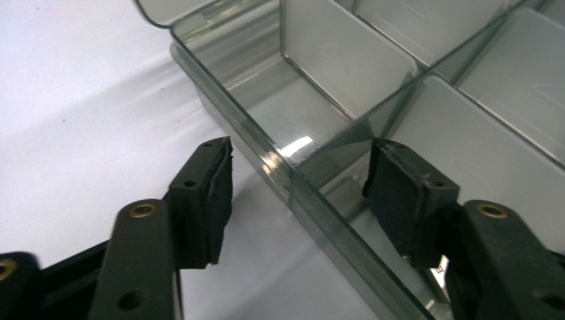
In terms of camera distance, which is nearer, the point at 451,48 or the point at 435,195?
the point at 435,195

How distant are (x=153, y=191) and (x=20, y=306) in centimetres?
6.8

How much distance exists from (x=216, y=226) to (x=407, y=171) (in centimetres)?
5.0

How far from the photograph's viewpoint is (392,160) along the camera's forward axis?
76 mm

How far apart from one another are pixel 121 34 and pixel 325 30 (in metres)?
0.113

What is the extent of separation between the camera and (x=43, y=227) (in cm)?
10.6

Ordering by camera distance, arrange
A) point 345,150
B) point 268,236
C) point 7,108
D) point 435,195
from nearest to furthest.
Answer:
point 435,195
point 345,150
point 268,236
point 7,108

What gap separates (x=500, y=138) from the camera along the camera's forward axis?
0.075m

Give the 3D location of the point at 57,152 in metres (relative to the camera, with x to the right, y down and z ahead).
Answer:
(-0.094, -0.003, 0.120)

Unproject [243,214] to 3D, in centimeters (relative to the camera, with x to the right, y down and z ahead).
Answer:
(-1.5, 2.0, 10.9)

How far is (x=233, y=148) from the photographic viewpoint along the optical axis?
0.398 feet

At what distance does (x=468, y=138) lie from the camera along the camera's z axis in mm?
82

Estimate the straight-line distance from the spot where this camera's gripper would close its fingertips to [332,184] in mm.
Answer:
12

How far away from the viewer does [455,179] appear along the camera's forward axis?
0.095 meters

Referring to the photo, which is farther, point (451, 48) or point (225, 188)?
point (451, 48)

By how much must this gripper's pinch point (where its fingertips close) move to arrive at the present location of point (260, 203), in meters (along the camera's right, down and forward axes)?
(-0.018, 0.015, -0.001)

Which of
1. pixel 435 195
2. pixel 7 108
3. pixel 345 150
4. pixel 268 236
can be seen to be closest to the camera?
pixel 435 195

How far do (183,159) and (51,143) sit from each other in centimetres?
5.8

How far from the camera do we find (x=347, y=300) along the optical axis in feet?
0.314

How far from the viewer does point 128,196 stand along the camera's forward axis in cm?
11.2

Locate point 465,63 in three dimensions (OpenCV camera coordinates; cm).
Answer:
(7.3, -3.8, 11.4)

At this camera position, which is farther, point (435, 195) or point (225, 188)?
point (225, 188)

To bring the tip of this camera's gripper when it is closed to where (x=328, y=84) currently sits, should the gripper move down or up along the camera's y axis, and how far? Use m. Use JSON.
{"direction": "up", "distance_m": 0.034}

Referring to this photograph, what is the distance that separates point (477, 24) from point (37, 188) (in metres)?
0.182

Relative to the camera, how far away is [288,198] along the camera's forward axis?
10.1cm

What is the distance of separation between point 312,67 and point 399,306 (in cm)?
9.8

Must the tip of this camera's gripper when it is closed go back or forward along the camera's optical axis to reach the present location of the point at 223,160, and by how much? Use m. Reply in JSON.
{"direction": "back", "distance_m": 0.030}
